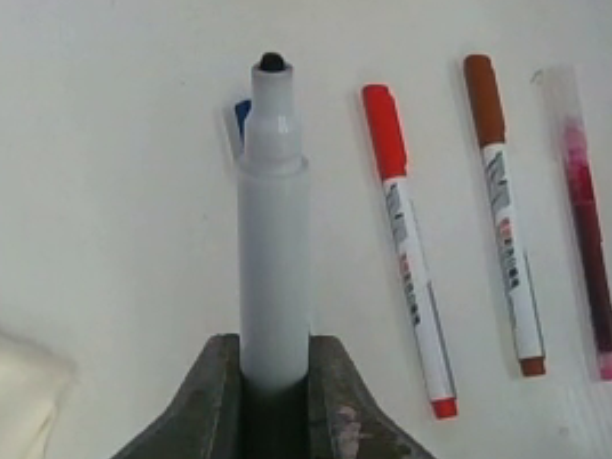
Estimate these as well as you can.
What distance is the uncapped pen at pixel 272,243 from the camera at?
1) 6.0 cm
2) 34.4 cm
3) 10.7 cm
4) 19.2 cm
3)
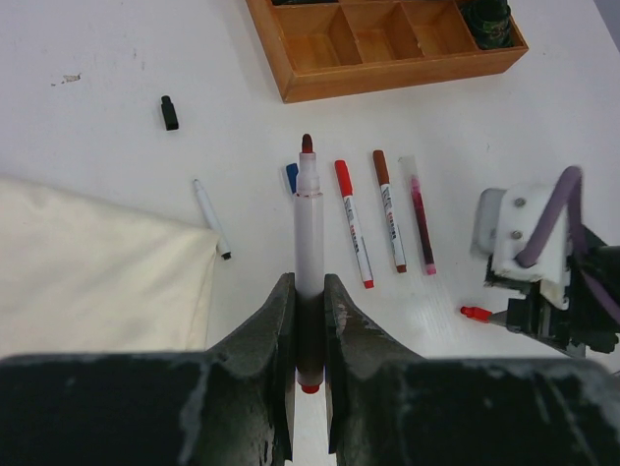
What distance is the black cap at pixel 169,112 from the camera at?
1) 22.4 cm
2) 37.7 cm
2)
